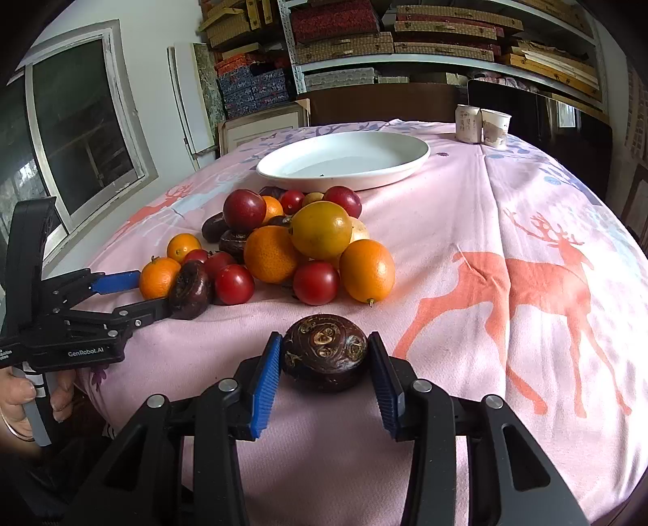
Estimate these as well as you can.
Checking: how far is the white paper cup at 496,121 from the plate at 354,159? (in meters) Going straight from the white paper cup at 496,121 to the plate at 354,159 covers 0.352 metres.
To grasp the dark wrinkled fruit at 322,347, what opening width is needed? (in meters) The dark wrinkled fruit at 322,347 is approximately 0.037 metres in width.
Let's figure out how wide the red tomato at 316,282 is. (in meters) In reality, the red tomato at 316,282 is 0.029 metres wide.
Seen from the camera, which is farther off, the white paper cup at 496,121 or the dark wrinkled fruit at 322,347? Of the white paper cup at 496,121 and the dark wrinkled fruit at 322,347, the one farther from the camera is the white paper cup.
How far off is the dark wrinkled fruit at 322,347 from the red tomato at 316,282? (in meters) The direct distance between the red tomato at 316,282 and the dark wrinkled fruit at 322,347 works out to 0.056 metres.
